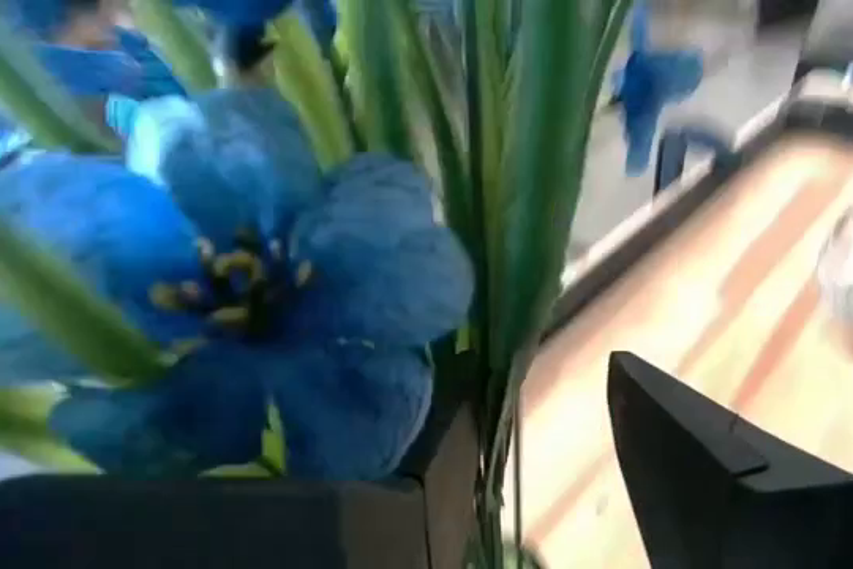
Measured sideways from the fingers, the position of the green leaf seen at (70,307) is 6.5cm to the left.
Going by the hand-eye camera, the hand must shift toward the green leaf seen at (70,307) up.
